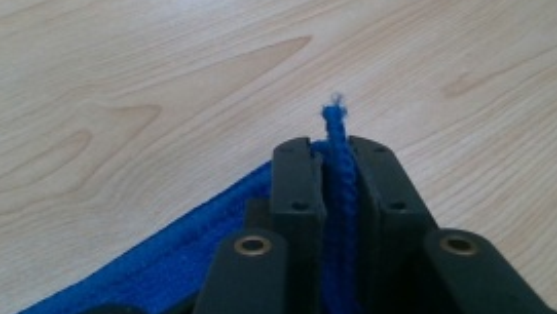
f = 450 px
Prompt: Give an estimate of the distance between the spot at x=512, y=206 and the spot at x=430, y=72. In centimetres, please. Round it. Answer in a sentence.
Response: Going straight from the spot at x=512, y=206 to the spot at x=430, y=72 covers 7 cm.

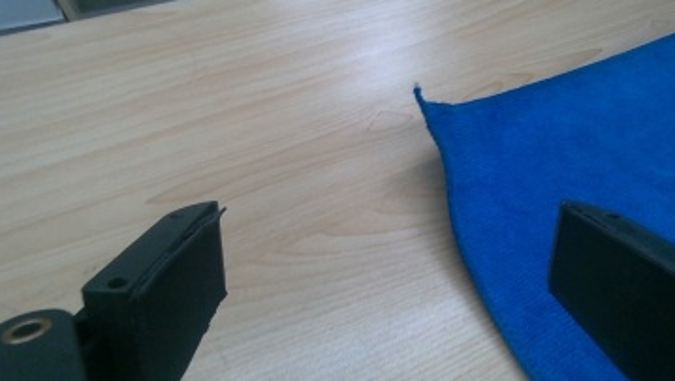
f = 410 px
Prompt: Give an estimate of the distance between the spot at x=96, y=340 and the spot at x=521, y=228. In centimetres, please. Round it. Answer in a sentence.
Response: Going straight from the spot at x=96, y=340 to the spot at x=521, y=228 covers 19 cm.

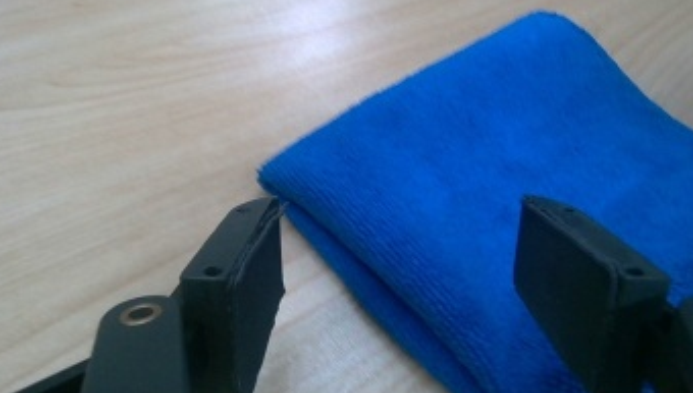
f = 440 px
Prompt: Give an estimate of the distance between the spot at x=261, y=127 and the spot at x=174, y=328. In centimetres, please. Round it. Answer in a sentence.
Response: Going straight from the spot at x=261, y=127 to the spot at x=174, y=328 covers 13 cm.

